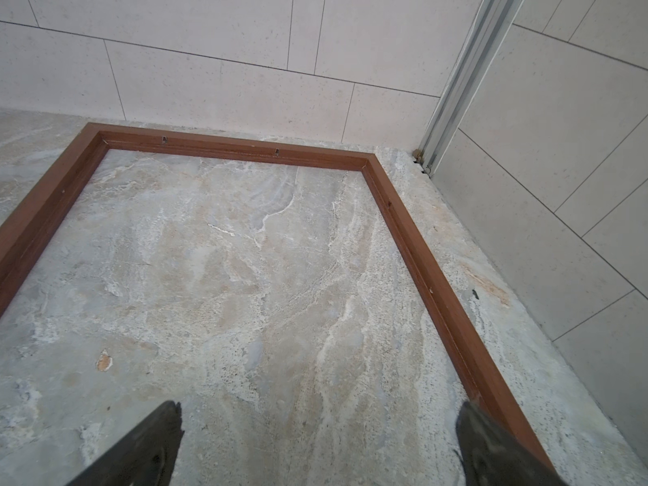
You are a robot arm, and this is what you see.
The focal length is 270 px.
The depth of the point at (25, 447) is 12.3 cm.
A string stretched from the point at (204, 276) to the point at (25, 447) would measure 12.5 cm.
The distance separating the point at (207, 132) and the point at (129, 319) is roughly 27.8 cm.
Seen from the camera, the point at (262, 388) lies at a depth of 16.6 cm.
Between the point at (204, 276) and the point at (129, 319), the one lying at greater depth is the point at (204, 276).
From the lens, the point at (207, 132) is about 38.0 cm away.
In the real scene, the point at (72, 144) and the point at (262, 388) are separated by 30.0 cm, point to point.
